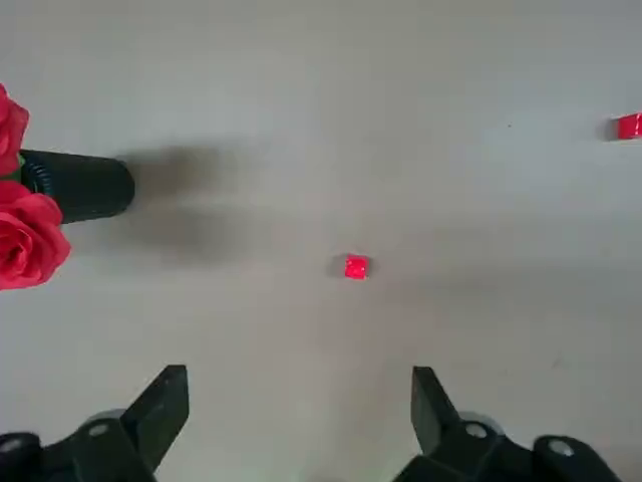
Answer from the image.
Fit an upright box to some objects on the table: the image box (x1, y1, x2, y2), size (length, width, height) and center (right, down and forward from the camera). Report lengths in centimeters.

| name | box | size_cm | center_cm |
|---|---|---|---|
| red cube | [345, 254, 369, 280] | [3.4, 3.3, 4.2] | [5.6, 3.9, 61.1] |

